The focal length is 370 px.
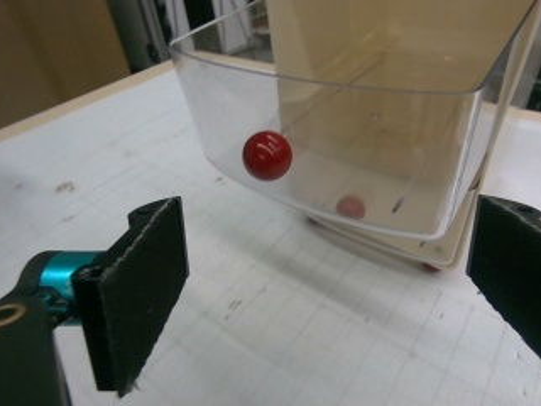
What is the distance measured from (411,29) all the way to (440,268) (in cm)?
19.0

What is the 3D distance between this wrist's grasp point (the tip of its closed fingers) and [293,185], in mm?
33

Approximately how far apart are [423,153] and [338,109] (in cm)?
2.9

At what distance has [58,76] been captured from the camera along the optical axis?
1664mm

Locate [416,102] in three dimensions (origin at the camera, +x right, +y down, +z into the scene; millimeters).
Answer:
(41, -28, 100)

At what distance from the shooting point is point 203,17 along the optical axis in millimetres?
1338

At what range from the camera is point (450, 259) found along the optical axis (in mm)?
212

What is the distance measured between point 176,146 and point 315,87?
32.1cm

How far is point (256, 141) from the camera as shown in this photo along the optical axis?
0.405ft

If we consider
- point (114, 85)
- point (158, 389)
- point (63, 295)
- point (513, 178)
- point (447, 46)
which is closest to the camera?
point (63, 295)

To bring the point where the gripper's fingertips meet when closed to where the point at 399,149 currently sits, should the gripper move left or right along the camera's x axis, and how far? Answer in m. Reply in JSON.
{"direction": "right", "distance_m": 0.026}

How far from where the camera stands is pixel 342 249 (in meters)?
0.263

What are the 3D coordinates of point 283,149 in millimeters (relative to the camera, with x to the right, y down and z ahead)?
(4, -18, 123)

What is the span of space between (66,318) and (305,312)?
17.4 centimetres

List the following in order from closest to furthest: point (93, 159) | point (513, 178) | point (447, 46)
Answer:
point (447, 46) < point (513, 178) < point (93, 159)

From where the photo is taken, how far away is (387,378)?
18.9 centimetres

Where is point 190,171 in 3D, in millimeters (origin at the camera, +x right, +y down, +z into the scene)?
(-79, -31, 367)

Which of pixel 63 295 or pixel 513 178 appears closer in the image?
pixel 63 295

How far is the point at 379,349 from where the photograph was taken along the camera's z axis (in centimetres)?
20.2

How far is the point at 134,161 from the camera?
1.299 feet

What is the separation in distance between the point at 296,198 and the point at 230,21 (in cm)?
11.4

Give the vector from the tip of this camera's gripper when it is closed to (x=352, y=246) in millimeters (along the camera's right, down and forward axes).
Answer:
(45, 25, 153)

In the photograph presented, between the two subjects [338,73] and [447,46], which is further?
[447,46]

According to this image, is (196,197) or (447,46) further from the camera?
(196,197)

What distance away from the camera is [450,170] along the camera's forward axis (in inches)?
4.11

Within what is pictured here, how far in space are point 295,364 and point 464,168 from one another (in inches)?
5.76

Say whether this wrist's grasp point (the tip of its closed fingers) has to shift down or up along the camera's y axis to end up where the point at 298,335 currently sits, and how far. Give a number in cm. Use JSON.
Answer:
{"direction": "down", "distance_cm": 7.1}
